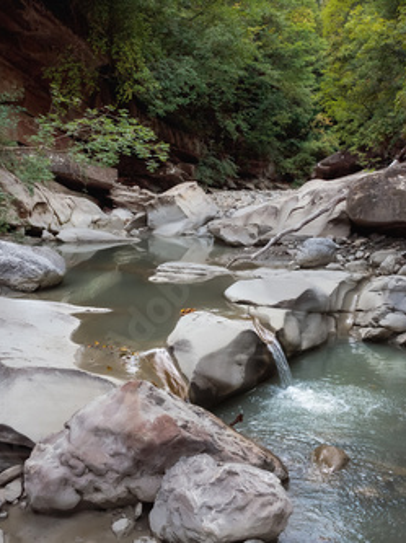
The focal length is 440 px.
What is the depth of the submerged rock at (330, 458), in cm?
336.7
